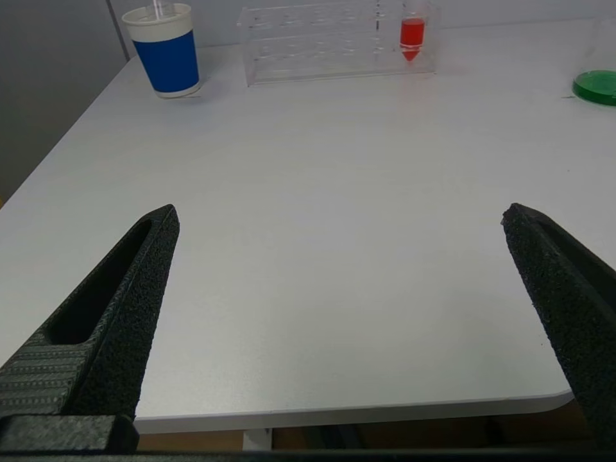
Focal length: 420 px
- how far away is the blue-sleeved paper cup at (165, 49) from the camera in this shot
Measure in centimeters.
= 47.5
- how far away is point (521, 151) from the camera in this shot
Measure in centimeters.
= 37.6
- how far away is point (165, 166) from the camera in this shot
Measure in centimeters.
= 39.9
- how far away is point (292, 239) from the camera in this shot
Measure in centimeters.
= 31.0
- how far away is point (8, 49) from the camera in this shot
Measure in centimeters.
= 71.9
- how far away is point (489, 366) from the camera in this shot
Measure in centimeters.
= 22.3
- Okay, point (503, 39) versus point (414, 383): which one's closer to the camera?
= point (414, 383)
